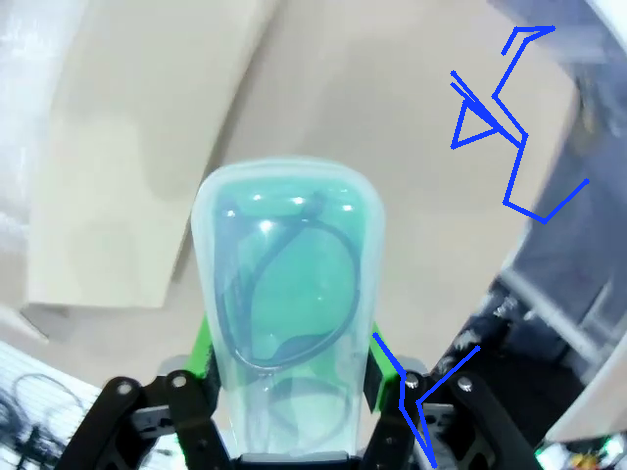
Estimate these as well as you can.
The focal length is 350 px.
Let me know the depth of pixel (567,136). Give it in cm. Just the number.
126.1
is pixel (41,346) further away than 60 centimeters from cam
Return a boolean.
False
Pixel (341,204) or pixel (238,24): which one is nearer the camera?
pixel (341,204)
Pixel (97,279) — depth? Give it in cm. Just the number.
25.4
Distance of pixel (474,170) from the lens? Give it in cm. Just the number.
33.9
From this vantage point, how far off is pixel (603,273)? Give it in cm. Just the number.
161.2
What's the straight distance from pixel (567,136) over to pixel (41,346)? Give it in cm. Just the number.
185.7
